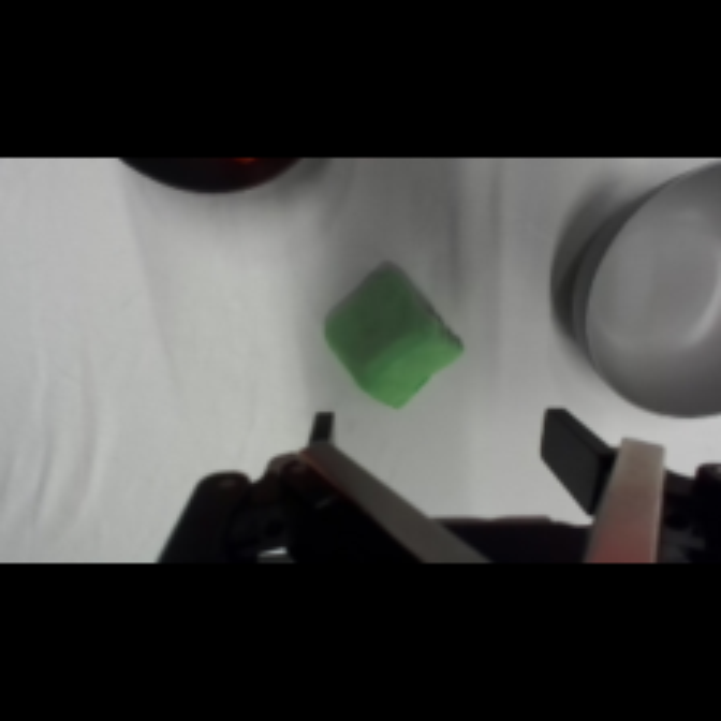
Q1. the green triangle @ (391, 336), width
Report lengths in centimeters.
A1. approx. 8.3cm

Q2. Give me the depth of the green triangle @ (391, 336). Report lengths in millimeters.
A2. approx. 292mm

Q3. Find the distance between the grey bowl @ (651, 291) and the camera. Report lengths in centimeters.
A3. approx. 31.5cm

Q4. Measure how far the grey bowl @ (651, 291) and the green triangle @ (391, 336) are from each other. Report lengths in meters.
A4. approx. 0.217m

